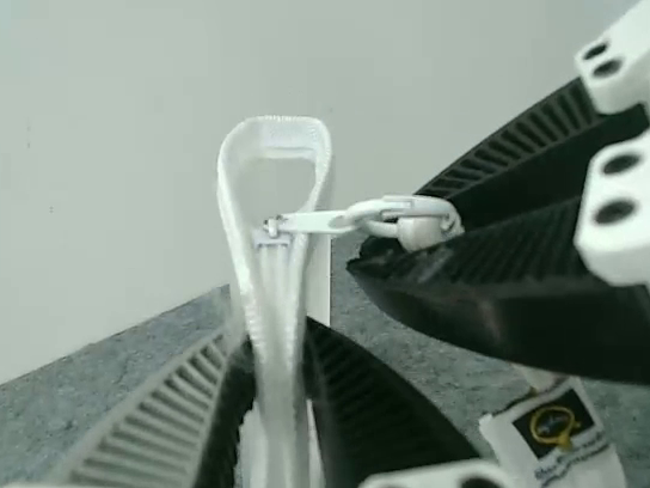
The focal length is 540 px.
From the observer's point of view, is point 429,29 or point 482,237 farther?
point 429,29

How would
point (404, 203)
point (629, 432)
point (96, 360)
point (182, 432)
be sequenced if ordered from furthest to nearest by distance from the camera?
point (96, 360), point (629, 432), point (404, 203), point (182, 432)

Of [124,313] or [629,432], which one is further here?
[124,313]

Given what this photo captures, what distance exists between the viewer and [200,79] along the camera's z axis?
0.44m

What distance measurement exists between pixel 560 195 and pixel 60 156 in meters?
0.40

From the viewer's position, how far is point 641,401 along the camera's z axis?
0.928ft

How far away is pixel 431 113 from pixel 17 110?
1.240 ft

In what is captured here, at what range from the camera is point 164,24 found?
16.12 inches

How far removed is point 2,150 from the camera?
0.40m

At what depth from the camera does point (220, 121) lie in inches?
18.29

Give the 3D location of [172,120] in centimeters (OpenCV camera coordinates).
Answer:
(-12.7, -10.3, 44.5)

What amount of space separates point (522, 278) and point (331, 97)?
1.436 feet

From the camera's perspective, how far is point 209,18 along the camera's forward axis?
423 mm

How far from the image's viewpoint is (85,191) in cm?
44.5

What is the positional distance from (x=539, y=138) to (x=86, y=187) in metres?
0.40

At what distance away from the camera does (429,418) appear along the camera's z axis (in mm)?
90

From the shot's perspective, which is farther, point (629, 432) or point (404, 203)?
point (629, 432)

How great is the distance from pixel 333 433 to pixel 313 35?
0.43 m

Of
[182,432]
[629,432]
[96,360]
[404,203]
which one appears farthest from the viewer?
[96,360]

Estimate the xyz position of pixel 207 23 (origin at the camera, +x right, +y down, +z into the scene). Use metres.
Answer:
(-0.093, -0.174, 0.424)

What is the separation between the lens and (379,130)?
1.762 ft

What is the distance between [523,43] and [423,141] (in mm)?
148

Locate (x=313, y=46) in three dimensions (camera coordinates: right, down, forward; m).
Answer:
(-0.010, -0.174, 0.472)
